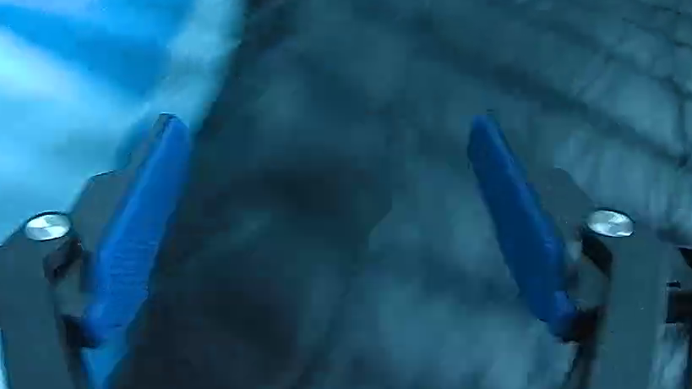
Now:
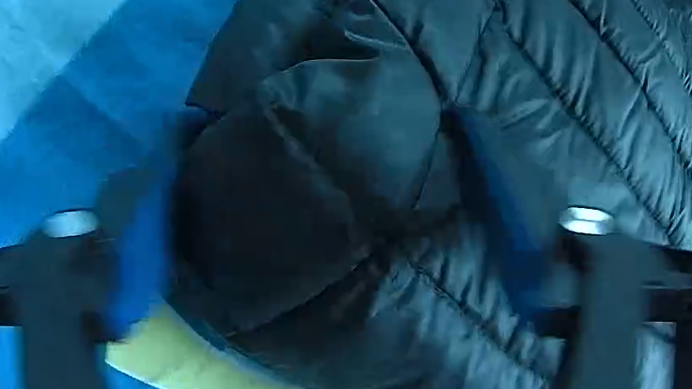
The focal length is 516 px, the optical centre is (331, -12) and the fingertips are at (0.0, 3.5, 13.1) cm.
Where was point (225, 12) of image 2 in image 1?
[171, 205]
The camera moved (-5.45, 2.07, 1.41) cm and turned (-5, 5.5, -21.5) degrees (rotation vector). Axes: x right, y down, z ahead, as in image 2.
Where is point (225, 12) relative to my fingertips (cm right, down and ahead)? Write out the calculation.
In image 1: (171, 205)
Lens distortion: too large to triangulate
Depth ≈ 14.0 cm
Right of the camera = (x − centre x) × depth / focal length = (225 − 331) × 14.0 / 516 = -2.9 cm
Down from the camera = (y − centre y) × depth / focal length = (12 − (-12)) × 14.0 / 516 = 0.7 cm
Offset = (right, down, depth) − fingertips = (-2.9, 0.7, 14.0) − (0.0, 3.5, 13.1) = (-2.9, -2.8, 0.9) cm
Would the fingertips close on that exact spot? no
